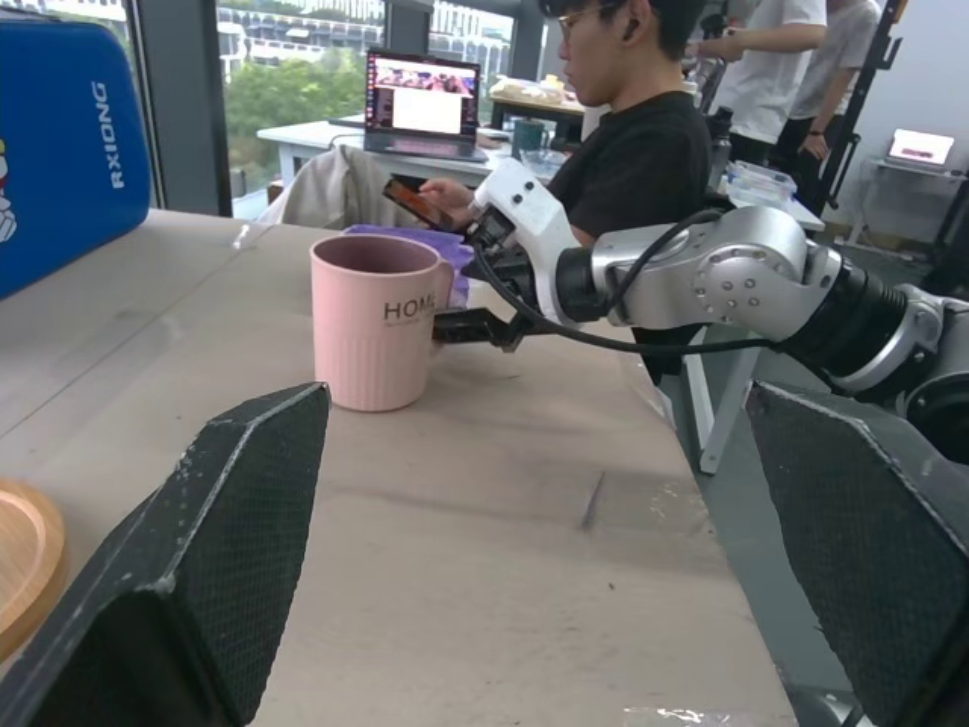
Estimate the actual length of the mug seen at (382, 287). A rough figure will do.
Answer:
119 mm.
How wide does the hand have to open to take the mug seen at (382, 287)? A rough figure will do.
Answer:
70 mm or so.
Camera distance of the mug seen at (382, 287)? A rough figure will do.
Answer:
Depth: 331 mm.
